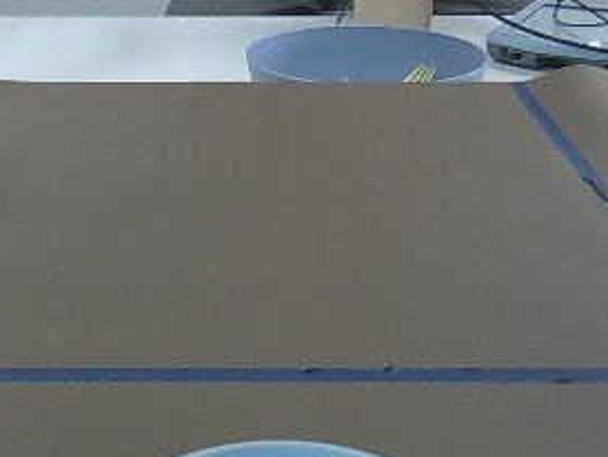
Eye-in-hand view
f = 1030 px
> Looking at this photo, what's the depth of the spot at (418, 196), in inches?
Depth: 21.9 in.
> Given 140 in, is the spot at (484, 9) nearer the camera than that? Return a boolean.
true
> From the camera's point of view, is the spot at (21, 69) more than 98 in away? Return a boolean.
false
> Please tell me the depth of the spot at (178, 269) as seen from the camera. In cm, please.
That's 47.4 cm.
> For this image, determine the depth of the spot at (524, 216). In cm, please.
53.4 cm or so.
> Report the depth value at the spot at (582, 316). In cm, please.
43.8 cm, roughly.
